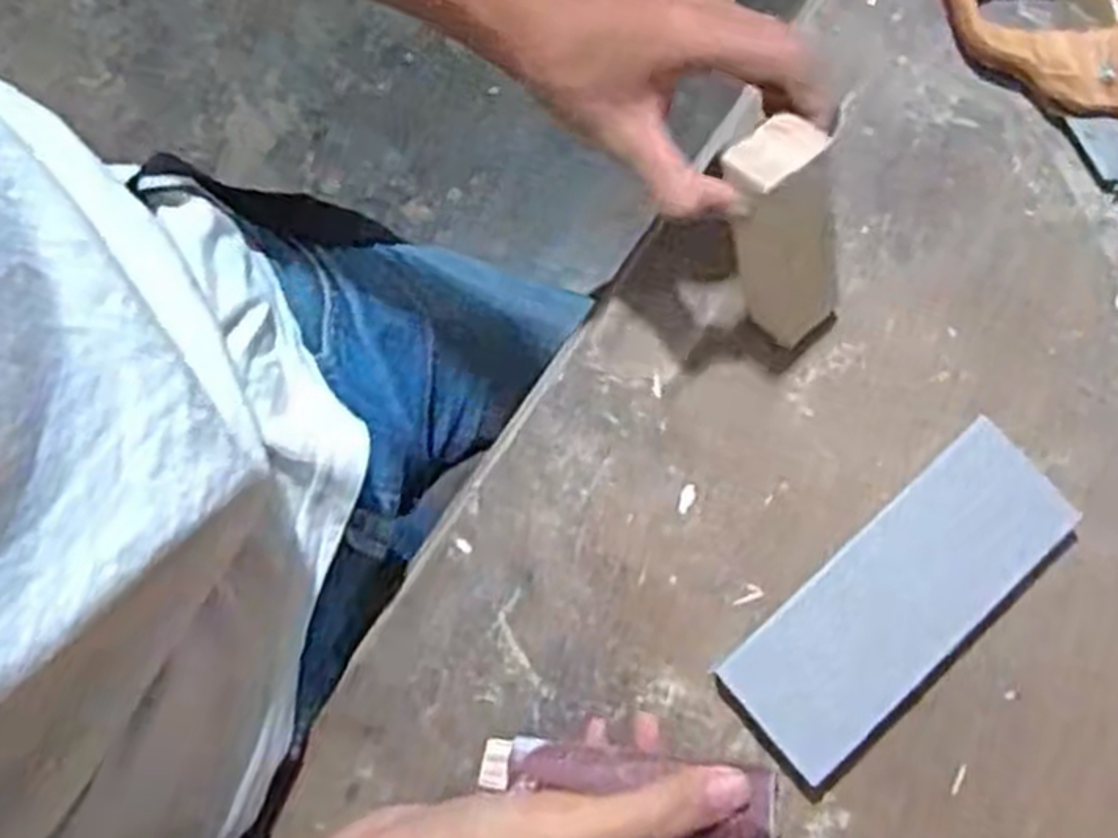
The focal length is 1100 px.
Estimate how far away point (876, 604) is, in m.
0.486
